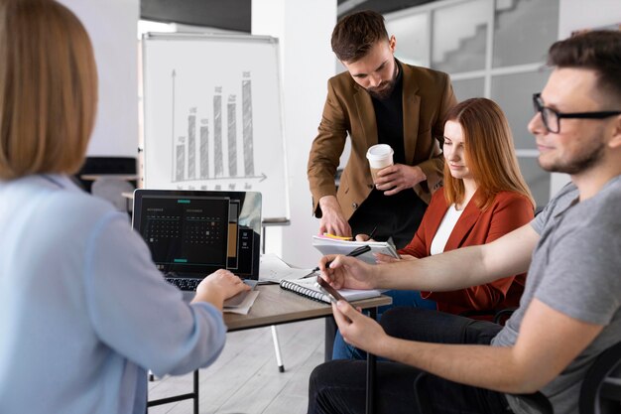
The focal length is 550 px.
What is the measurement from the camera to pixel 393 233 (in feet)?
8.32

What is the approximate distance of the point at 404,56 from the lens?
26.9ft

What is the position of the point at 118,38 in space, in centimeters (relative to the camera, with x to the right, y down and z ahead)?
(-169, -149, 482)

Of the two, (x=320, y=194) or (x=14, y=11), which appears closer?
(x=14, y=11)

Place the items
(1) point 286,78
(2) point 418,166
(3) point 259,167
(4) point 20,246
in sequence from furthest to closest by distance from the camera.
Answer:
(1) point 286,78
(3) point 259,167
(2) point 418,166
(4) point 20,246

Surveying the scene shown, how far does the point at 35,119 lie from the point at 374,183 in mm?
1671

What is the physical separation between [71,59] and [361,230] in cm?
186

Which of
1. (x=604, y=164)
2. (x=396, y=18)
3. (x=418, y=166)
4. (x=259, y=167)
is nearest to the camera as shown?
(x=604, y=164)

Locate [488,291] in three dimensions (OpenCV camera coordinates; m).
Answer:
(0.57, 0.27, 1.75)

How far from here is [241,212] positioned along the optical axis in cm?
174

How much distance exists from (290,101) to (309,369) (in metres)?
1.82

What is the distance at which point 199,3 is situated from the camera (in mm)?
8500

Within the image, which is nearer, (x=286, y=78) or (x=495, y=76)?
(x=286, y=78)

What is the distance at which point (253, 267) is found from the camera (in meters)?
1.73

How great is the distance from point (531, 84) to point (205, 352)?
6.20 m

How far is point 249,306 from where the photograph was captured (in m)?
1.43

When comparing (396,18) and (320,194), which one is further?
(396,18)

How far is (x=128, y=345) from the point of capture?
34.0 inches

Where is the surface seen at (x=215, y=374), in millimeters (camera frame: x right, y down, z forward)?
(-496, 877, 2861)

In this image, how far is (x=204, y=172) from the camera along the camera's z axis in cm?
279

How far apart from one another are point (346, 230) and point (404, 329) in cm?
66

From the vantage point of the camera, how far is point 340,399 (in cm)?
143

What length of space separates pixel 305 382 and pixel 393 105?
1.44 m
